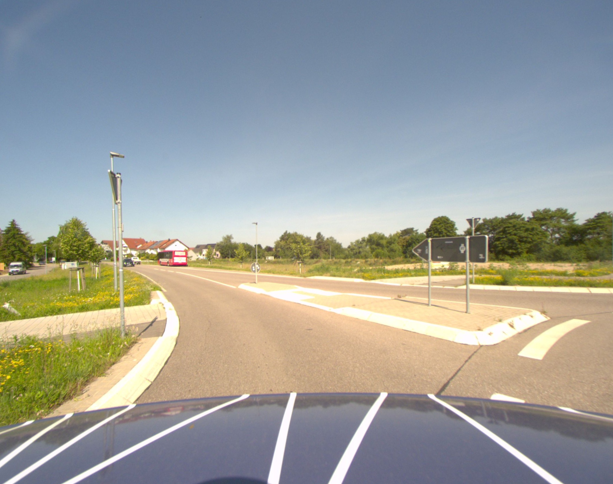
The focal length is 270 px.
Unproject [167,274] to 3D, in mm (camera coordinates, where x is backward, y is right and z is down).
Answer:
(-28138, -15205, 3551)

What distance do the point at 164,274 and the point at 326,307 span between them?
971 inches

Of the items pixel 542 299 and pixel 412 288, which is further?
pixel 412 288

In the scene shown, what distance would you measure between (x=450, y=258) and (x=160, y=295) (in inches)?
478

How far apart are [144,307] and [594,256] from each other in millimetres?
72465

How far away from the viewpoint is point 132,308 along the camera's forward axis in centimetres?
907

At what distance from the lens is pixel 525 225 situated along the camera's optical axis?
223 ft

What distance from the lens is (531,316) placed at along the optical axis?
7.66 meters

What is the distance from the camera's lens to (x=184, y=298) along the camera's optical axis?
11.9 meters

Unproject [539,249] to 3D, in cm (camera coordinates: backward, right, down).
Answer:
(-6432, 5315, 202)

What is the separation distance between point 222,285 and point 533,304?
1494 centimetres

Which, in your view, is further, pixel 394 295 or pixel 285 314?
pixel 394 295

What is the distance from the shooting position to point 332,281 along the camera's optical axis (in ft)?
57.1

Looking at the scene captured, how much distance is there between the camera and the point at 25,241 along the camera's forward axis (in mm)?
70548

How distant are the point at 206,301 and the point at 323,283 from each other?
8719mm

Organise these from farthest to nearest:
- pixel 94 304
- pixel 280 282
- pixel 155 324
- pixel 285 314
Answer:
pixel 280 282 > pixel 94 304 > pixel 285 314 > pixel 155 324

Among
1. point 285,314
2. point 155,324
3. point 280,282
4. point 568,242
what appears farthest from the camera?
point 568,242

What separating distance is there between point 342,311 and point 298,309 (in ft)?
5.06

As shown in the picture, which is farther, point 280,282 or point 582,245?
point 582,245

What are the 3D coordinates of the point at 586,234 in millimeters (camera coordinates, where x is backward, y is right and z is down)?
(-60621, 59364, -1395)

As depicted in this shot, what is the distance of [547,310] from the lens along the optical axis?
8499 millimetres

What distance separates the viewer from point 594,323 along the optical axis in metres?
6.90

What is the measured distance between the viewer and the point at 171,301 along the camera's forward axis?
11.2 metres
